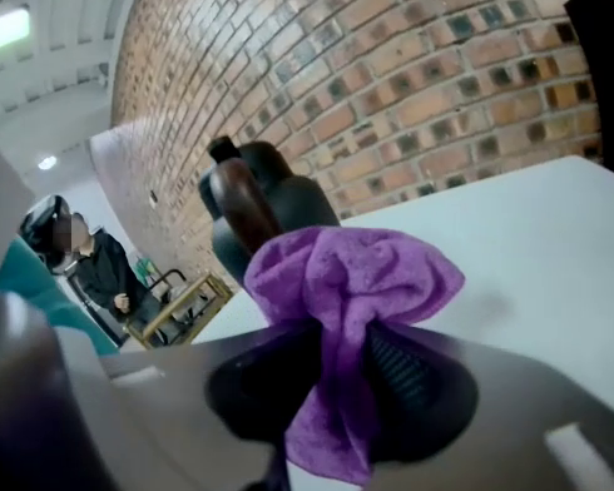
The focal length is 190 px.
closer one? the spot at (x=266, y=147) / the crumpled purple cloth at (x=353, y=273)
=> The crumpled purple cloth at (x=353, y=273)
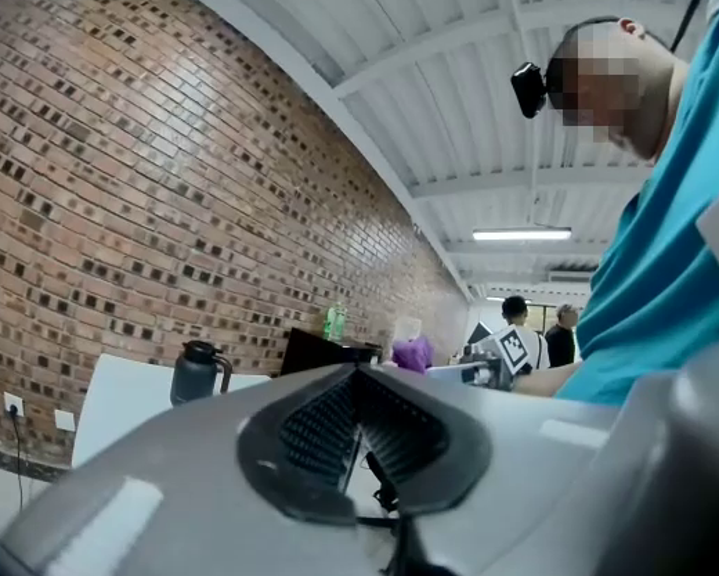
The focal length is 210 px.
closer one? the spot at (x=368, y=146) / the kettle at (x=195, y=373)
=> The kettle at (x=195, y=373)
